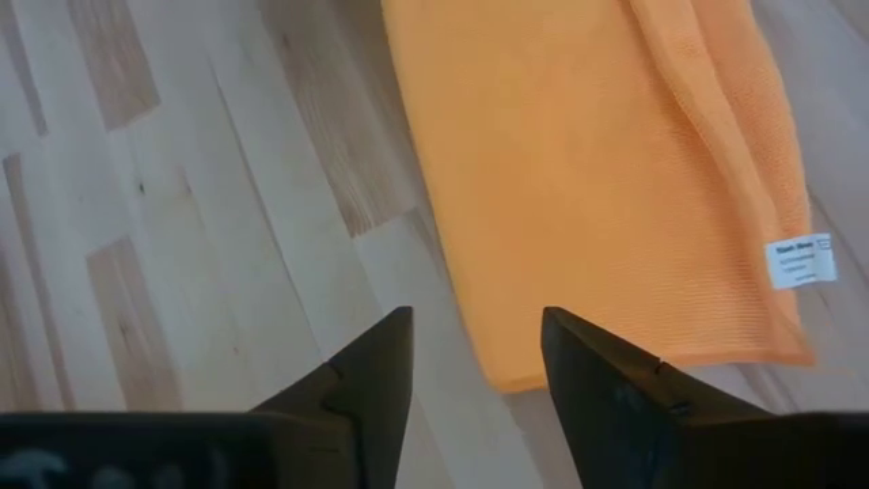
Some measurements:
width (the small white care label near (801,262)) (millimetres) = 22
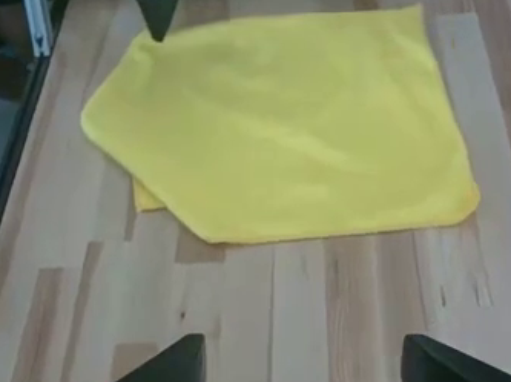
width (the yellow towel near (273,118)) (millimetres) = 355
